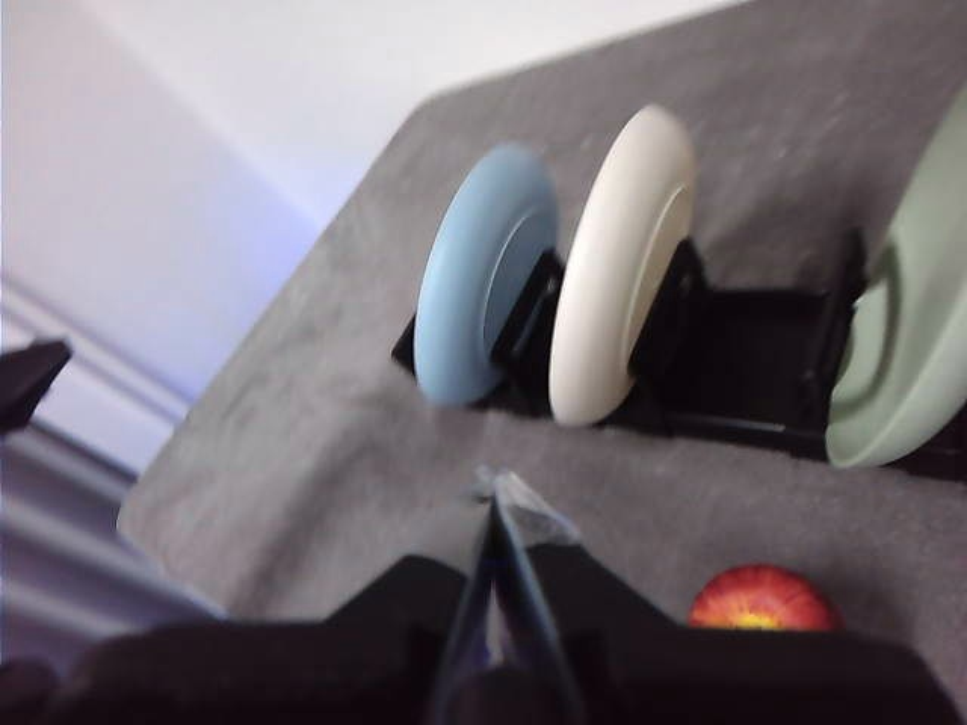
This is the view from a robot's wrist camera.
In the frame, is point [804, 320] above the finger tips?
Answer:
yes
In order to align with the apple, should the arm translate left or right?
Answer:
right
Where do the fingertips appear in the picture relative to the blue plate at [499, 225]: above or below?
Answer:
below
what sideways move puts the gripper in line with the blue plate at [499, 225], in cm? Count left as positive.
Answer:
-0.3
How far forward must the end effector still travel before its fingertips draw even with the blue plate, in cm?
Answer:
31.7
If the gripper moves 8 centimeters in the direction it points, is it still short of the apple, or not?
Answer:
yes
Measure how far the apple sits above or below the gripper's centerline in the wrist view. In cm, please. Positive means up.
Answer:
-13.5
